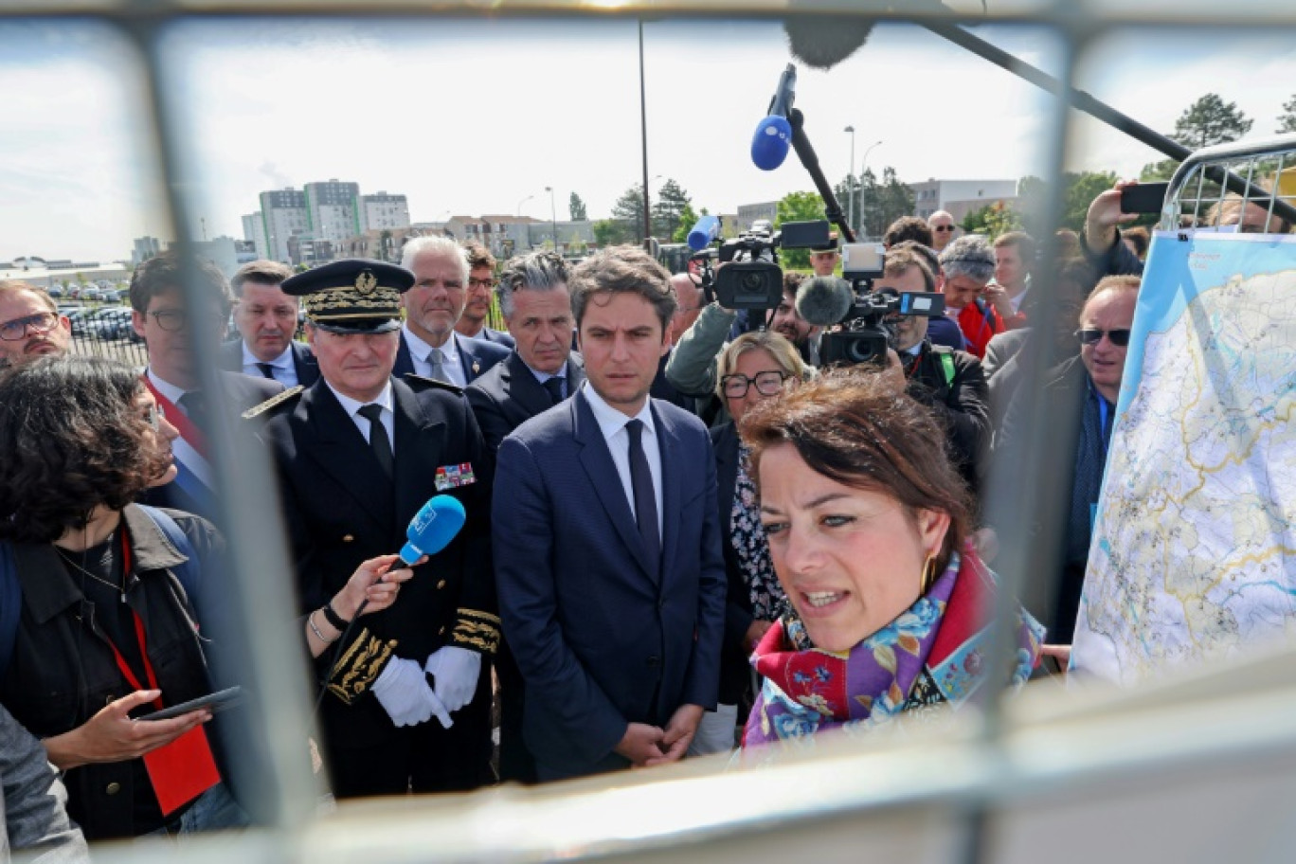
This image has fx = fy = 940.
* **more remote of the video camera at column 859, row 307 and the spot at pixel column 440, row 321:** the spot at pixel column 440, row 321
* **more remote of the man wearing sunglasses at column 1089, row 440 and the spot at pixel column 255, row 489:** the man wearing sunglasses at column 1089, row 440
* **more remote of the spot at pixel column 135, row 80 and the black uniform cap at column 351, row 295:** the black uniform cap at column 351, row 295
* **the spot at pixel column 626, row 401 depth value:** 190 cm
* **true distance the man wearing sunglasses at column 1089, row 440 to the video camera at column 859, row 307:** 59 cm
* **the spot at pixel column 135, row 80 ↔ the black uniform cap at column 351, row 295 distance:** 135 cm
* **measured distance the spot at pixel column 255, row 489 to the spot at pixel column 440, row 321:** 235 cm
